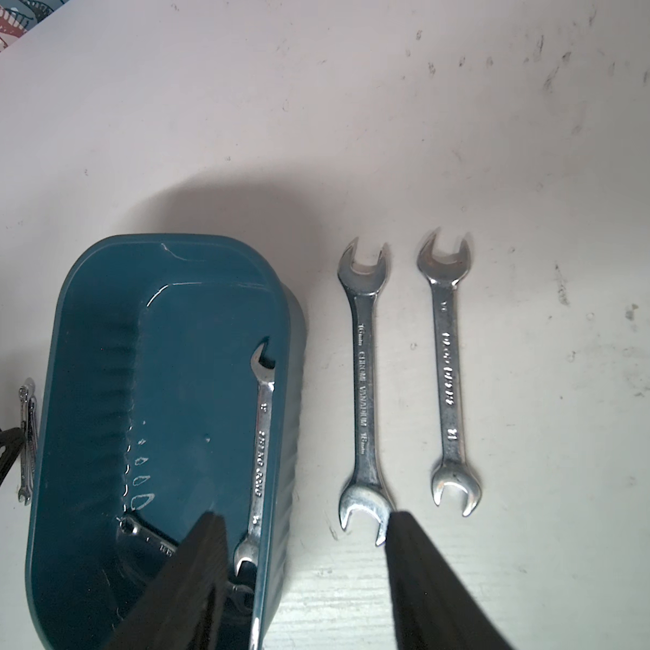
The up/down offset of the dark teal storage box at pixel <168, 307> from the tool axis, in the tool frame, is 3 centimeters down.
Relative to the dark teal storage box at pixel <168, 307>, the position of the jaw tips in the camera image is lower.
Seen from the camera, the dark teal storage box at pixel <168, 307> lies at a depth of 28 centimeters.
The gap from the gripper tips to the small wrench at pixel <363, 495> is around 14 centimeters.
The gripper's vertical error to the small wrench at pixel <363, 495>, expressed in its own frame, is 10 centimeters down.
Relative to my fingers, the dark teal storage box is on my left.
